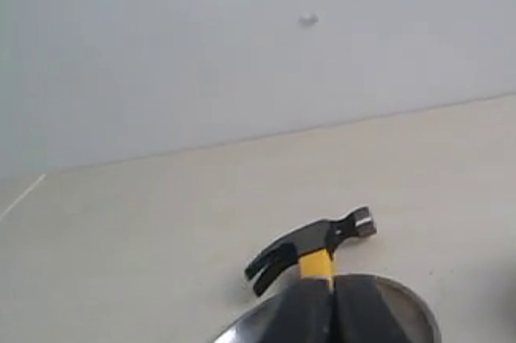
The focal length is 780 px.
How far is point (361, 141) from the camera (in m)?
0.771
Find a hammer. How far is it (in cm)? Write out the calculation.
Location: (306, 247)
Edges: (246, 276), (373, 233)
Size in pixels = sqrt((373 - 246)^2 + (276 - 233)^2) = 134 px
Real size ≈ 10.7 cm
Distance from the camera = focal length * real size / size in pixels = 780 * 10.7 / 134 = 62.3 cm
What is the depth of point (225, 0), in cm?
77.6
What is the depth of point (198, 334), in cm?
61.6
